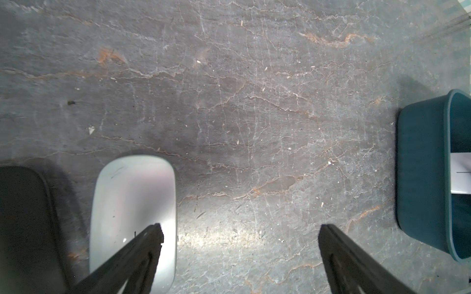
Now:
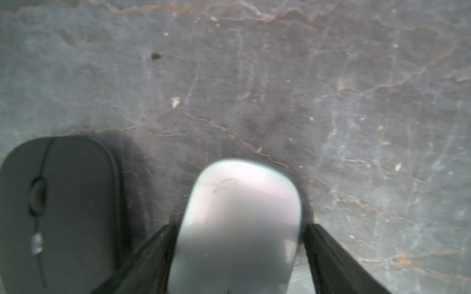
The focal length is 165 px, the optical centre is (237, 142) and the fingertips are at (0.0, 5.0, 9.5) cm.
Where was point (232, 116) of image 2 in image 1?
[136, 132]
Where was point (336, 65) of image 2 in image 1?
[192, 96]
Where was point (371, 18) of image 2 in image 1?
[204, 74]
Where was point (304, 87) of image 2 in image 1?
[177, 110]
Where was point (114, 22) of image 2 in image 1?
[32, 84]
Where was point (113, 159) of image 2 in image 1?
[43, 176]
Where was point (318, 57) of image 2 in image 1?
[182, 94]
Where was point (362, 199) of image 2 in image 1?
[225, 163]
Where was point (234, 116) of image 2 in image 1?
[137, 132]
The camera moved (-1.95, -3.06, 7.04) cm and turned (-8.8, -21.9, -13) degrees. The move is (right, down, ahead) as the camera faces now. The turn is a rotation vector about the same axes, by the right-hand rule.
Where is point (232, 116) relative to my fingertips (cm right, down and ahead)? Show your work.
Match in image 1: (136, 132)
Lens distortion: small
With the camera's turn undone = (136, 132) rotated by (8.8, 21.9, 13) degrees = (214, 96)
Shift in y = 96 - 116 = -20 px
Pixels from centre = 96 - 142 = -46 px
Depth = (focal length × move down - pixels from centre × move ahead) / shift = (165 × (-3.06) - (-46) × 7.04) / (-20) = (-504.9 - (-323.84)) / (-20) = -181.06 / (-20) = 9.1 cm
Right of the camera = (x - centre x) × depth / focal length = (232 - 237) × 9.1 / 165 = -0.3 cm
Down from the camera = (y - centre y) × depth / focal length = (116 - 142) × 9.1 / 165 = -1.4 cm
From the fingertips = (right, down, depth) - fingertips = (-0.3, -1.4, 9.1) - (0.0, 5.0, 9.5) = (-0.3, -6.4, -0.4) cm
Between the fingers? no
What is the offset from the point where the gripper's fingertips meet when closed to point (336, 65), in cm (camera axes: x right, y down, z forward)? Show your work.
Match in image 1: (192, 96)
Lens distortion: small
With the camera's turn undone = (192, 96) rotated by (8.8, 21.9, 13) degrees = (270, 66)
Shift in x = 270 - 336 = -66 px
Pixels from centre = 270 - 237 = 33 px
Depth = (focal length × move right - pixels from centre × move ahead) / shift = (165 × (-1.95) - 33 × 7.04) / (-66) = (-321.75 - 232.32) / (-66) = -554.07 / (-66) = 8.4 cm
Right of the camera ≈ 5.0 cm
Down from the camera ≈ -3.7 cm
From the fingertips = (right, down, depth) - fingertips = (5.0, -3.7, 8.4) - (0.0, 5.0, 9.5) = (5.0, -8.7, -1.1) cm
Between the fingers? no
